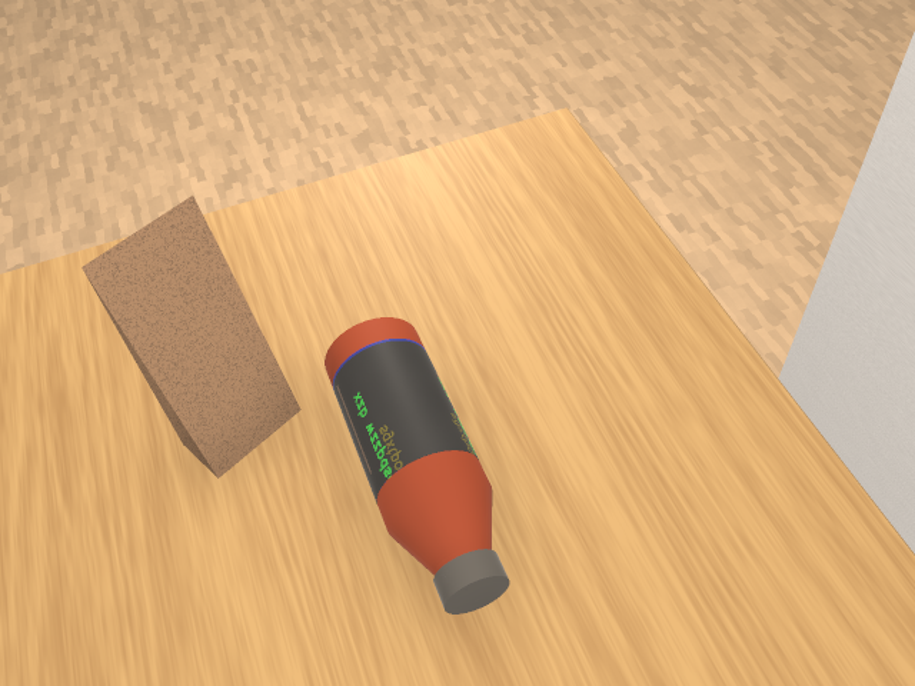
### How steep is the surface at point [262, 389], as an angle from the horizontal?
Around 77 degrees.

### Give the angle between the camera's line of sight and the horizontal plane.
Around 52 degrees.

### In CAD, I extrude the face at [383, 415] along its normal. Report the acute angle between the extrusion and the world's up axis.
Around 22 degrees.

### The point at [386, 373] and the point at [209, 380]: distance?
Around 85 mm.

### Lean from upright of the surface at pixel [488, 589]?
Around 0 degrees.

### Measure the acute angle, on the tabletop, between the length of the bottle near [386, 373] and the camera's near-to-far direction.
Around 18 degrees.

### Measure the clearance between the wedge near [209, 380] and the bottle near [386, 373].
Around 21 mm.

